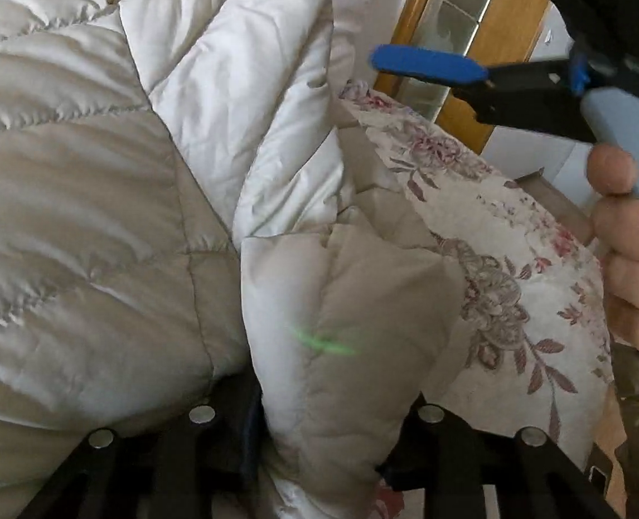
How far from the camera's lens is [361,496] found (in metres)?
0.065

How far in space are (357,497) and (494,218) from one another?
302mm

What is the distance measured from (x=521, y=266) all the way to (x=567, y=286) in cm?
6.4

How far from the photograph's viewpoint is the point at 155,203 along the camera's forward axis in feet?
0.314

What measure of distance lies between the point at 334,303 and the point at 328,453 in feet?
0.111

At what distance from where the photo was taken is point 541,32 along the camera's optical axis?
3.376 ft

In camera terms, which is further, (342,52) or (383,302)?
(342,52)

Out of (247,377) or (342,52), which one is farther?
(342,52)

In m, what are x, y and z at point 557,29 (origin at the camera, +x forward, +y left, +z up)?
(1.099, -1.184, 1.150)

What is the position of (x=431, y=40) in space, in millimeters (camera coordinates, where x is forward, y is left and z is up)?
(1200, -482, 942)

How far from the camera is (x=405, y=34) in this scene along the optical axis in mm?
664

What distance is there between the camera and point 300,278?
0.254ft

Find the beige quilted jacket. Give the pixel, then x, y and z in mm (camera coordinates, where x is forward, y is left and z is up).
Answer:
(41, 192), at (72, 78, 19)

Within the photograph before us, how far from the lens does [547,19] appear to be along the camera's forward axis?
3.262ft

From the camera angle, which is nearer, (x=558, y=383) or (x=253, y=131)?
(x=253, y=131)

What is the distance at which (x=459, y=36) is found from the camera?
4.024ft

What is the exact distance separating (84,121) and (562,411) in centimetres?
27.8

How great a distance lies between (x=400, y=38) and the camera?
67.8 centimetres
